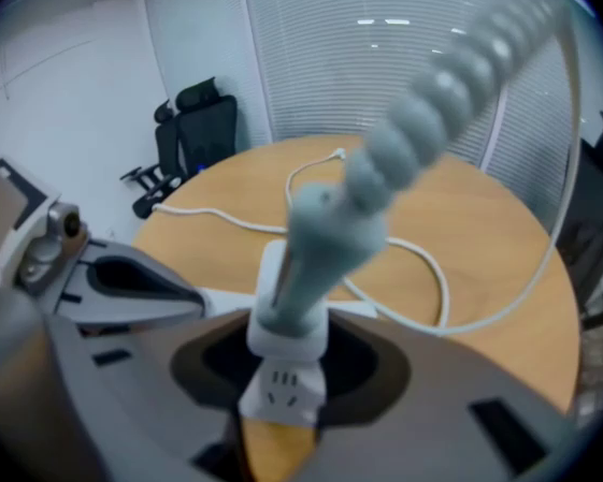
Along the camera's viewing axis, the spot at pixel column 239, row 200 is 29.4cm out.
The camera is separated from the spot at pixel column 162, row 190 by 97.7cm.
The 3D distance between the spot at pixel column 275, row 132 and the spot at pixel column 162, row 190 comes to 98.7cm.
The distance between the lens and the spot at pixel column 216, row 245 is 21.4cm.
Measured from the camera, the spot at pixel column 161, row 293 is 9.3cm away.
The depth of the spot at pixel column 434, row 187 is 28.2cm.
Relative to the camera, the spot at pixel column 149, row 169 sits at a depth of 79.4cm.
